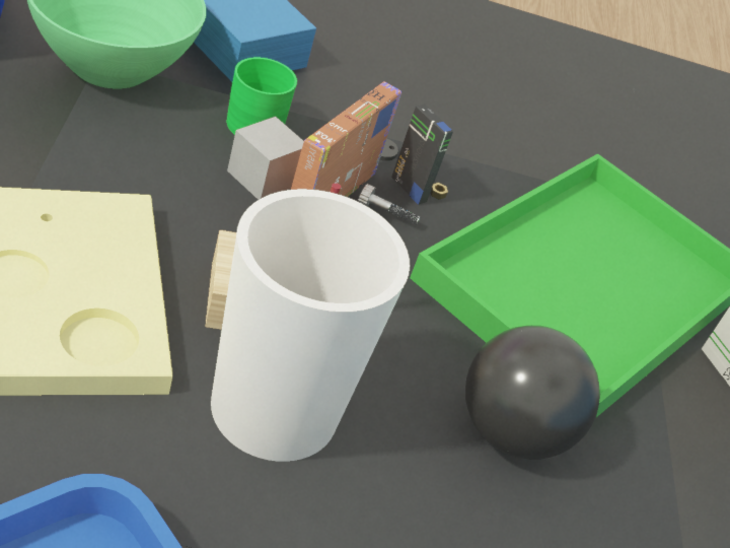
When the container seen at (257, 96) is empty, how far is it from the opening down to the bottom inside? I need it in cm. 4
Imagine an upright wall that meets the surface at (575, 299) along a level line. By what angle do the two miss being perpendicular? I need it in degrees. 0
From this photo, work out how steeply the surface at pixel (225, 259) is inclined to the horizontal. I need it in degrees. 0
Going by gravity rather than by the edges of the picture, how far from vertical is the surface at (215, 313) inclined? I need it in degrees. 0
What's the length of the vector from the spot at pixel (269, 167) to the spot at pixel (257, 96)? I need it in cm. 6
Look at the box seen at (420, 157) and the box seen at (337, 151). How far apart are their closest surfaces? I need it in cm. 1
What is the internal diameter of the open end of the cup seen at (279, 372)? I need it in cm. 7
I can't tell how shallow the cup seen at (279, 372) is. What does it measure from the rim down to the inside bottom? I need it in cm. 10
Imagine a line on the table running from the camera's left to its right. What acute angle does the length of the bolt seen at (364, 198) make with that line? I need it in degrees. 23
